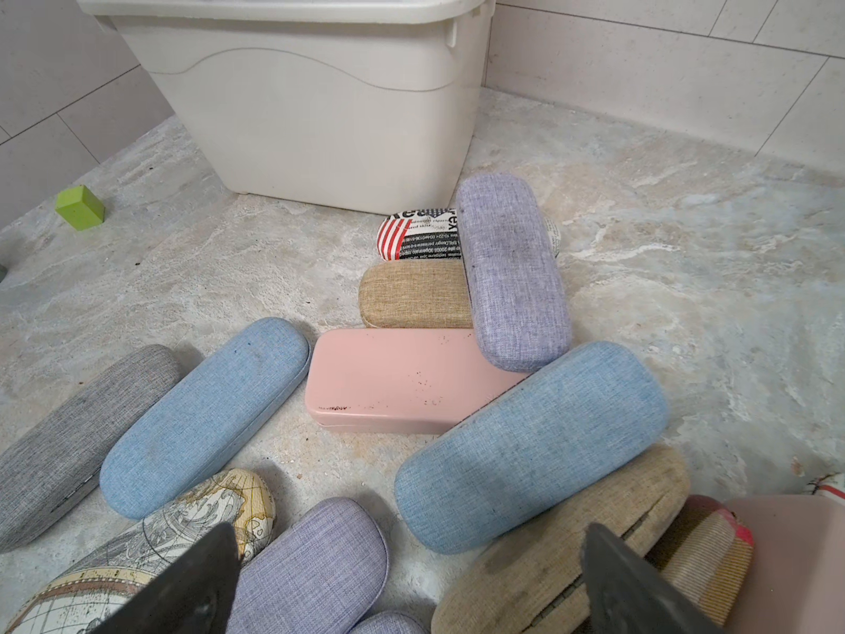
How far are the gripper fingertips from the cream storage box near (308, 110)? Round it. 0.30 m
